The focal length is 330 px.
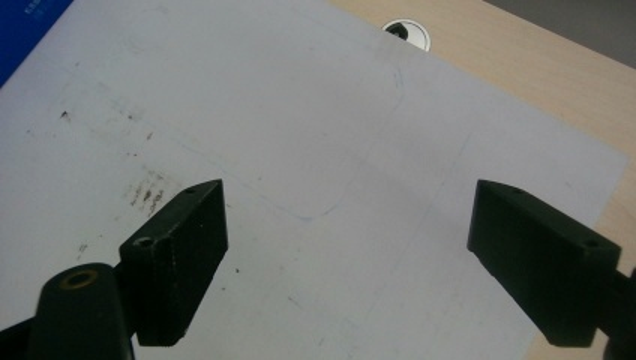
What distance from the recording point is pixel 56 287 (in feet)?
0.207

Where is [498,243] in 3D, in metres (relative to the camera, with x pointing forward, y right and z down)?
(0.090, 0.050, 0.018)

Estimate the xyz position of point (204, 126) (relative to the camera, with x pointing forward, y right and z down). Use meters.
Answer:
(0.326, -0.113, -0.053)

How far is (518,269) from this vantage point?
8.3cm

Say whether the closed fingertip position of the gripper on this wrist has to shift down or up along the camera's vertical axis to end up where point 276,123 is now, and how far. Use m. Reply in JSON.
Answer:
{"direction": "up", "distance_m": 0.061}

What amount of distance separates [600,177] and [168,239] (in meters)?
0.349

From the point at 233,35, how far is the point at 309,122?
0.129 metres

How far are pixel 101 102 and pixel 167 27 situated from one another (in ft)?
0.349

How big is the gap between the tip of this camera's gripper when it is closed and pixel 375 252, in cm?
19.0

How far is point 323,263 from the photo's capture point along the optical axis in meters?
0.291

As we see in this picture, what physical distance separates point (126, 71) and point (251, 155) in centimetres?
17.0

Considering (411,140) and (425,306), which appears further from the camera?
(411,140)

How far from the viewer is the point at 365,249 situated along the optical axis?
29.0cm

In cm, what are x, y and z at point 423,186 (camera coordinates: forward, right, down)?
(29.4, 9.6, 0.6)

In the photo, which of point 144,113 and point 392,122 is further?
point 144,113

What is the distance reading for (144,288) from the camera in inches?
2.74

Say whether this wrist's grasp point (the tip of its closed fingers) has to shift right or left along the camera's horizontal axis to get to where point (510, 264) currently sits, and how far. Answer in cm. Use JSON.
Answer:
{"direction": "right", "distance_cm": 4.2}

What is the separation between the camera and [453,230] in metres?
0.285

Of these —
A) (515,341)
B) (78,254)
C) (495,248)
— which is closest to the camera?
(495,248)

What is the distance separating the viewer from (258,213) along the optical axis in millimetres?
305

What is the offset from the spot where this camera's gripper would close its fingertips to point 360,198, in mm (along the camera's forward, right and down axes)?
(186, 31, 11)

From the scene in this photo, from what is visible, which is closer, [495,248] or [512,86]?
[495,248]

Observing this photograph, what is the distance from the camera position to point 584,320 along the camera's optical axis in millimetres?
69

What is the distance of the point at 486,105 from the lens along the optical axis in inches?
11.92

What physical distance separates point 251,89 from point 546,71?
0.291 metres

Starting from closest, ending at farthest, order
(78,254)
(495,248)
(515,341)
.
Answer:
(495,248) < (515,341) < (78,254)

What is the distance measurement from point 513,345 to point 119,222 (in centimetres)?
36.9
